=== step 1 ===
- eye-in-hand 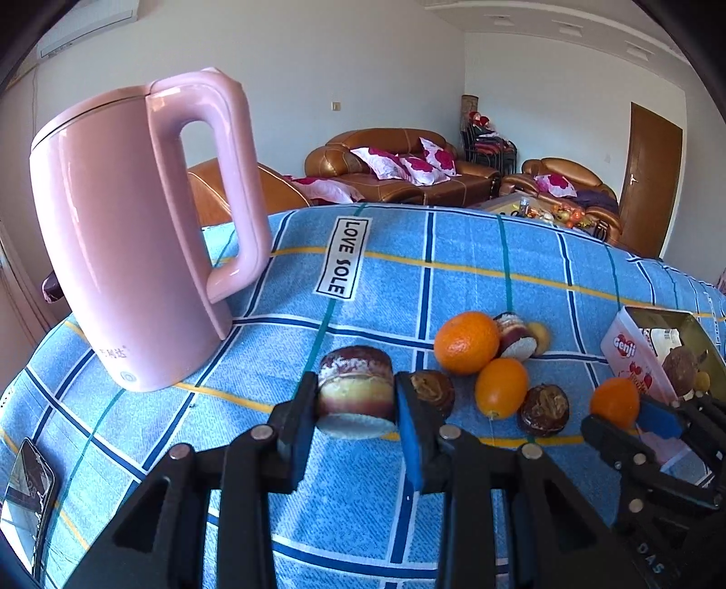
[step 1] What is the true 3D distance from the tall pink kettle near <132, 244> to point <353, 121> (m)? 2.77
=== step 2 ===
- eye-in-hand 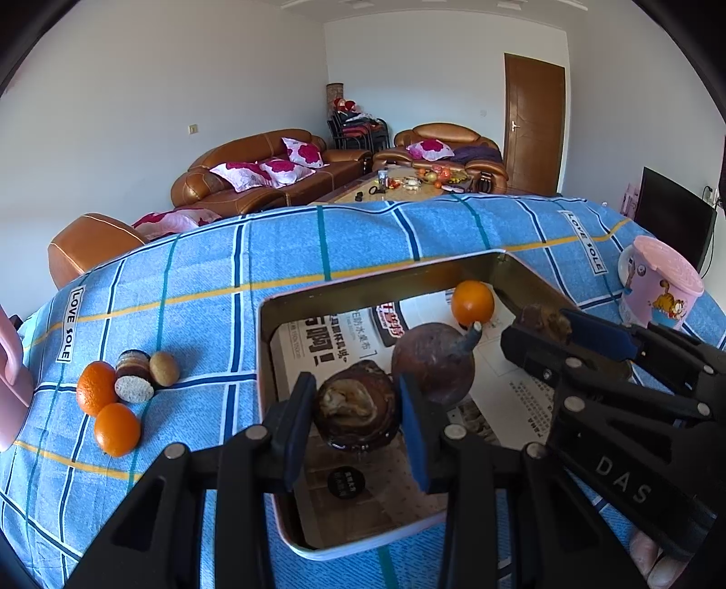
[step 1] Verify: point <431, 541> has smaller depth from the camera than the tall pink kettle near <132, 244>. Yes.
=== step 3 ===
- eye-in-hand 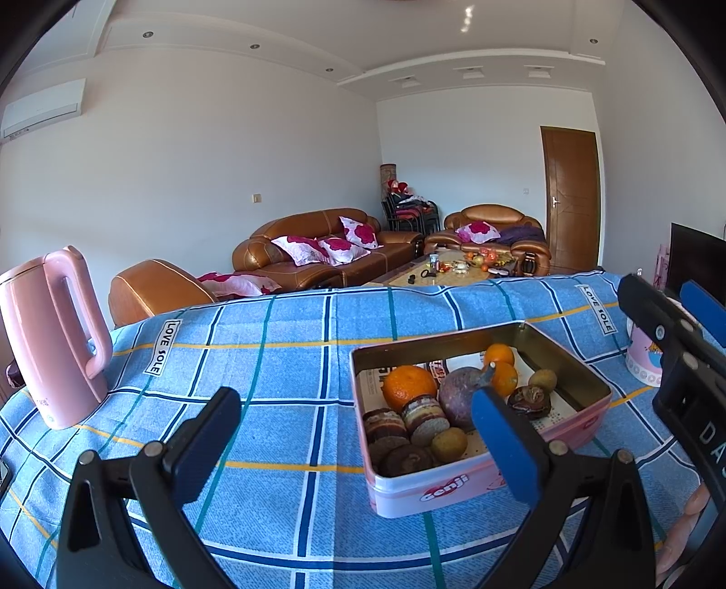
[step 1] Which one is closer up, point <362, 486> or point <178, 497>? point <178, 497>
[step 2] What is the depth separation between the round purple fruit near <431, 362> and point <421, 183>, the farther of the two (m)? 1.54
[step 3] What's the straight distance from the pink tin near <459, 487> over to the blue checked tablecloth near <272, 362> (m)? 0.23
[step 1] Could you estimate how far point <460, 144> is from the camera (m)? 3.38
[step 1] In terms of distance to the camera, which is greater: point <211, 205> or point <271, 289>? point <211, 205>
